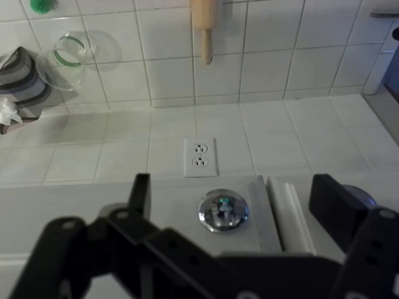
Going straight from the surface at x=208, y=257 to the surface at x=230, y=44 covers 65.2 centimeters.
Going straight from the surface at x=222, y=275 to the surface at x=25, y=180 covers 68.2 centimeters.
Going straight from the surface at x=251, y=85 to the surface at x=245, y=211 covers 61.4 centimeters.
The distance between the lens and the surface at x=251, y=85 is 76.4 centimeters.
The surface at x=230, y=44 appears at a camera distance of 68.0 centimeters.
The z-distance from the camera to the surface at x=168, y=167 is 65.3 centimeters.
